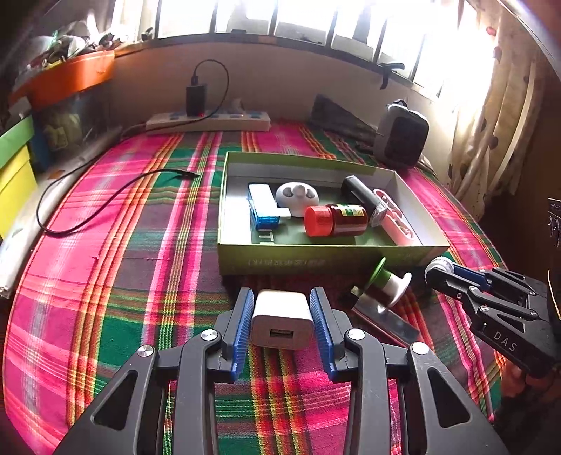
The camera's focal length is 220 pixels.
Q1. How much farther from the camera is point [154, 286] than point [125, 332] in cm? Reply in plain English.
A1. Something like 3.1cm.

Q2. Along the viewing direction, how far away is point [351, 338] in cm? Reply in plain English.
A2. Close to 7.4cm.

Q3. Point [219, 124] or point [333, 329]: which one is farther away from the camera? Reply in plain English.
A3. That would be point [219, 124].

Q4. If you measured from the camera, would point [436, 133] or point [331, 252] be closer? Reply in plain English.
A4. That's point [331, 252].

